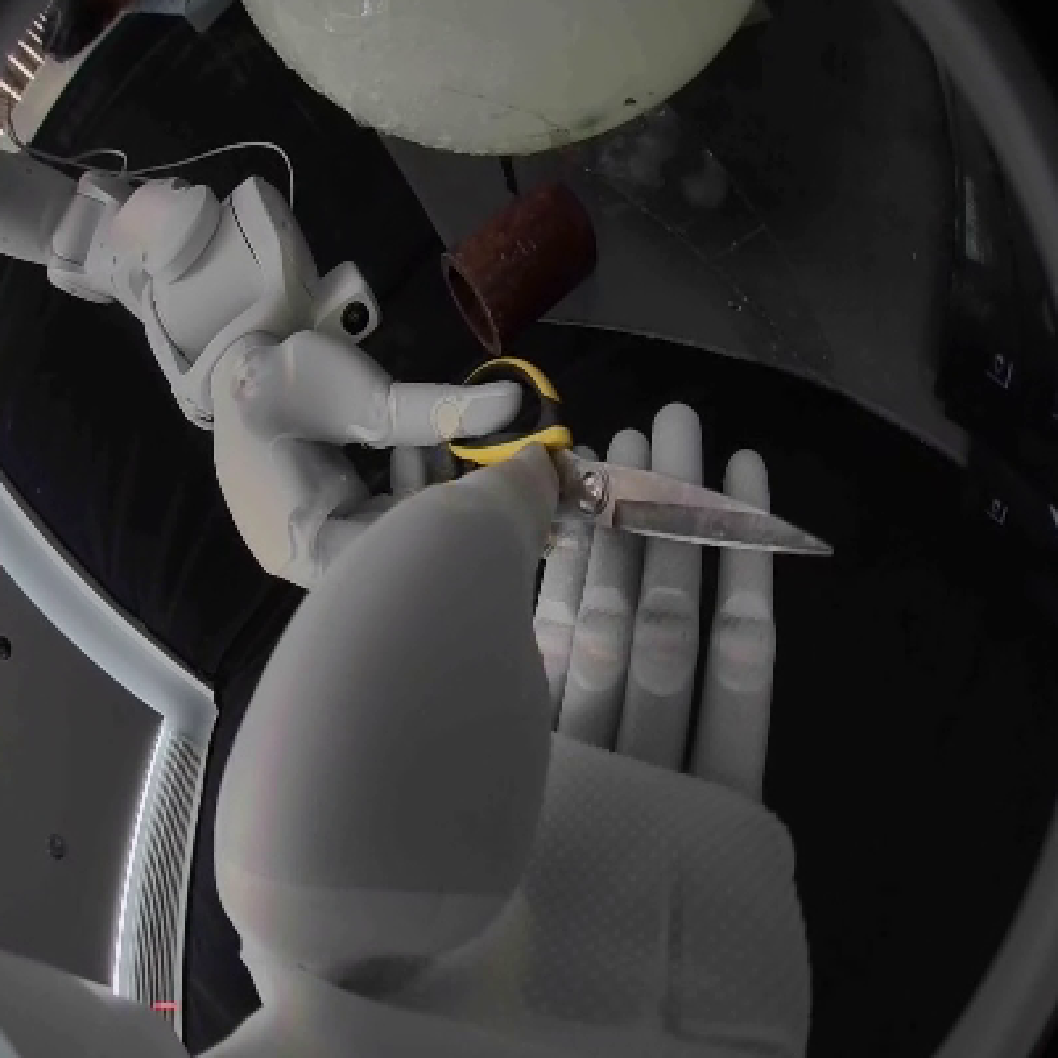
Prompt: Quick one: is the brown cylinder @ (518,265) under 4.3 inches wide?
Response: Yes

